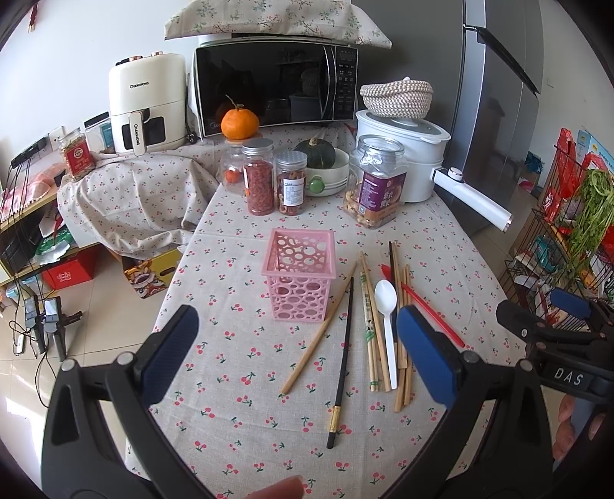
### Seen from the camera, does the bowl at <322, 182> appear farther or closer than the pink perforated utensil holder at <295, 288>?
farther

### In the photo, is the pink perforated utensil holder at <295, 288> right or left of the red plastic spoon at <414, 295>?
left

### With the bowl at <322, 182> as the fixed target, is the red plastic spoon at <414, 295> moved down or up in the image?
up

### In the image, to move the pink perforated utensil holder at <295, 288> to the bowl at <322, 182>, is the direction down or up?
up

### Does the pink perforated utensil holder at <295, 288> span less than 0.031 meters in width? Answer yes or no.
no

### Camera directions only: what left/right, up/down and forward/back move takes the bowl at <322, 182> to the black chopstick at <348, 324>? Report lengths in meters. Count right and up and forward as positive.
[0.018, -0.222, -0.151]

